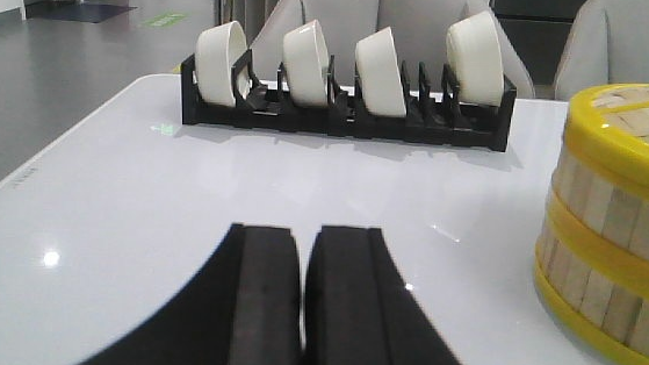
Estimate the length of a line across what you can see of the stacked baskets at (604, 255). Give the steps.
Real span ≈ 19.3 cm
Edge pixels: (604, 85), (604, 353)
Span in the image = 353 − 85 = 268 px
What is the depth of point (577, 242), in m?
0.385
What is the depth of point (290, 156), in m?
0.654
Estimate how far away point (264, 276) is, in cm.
9.8
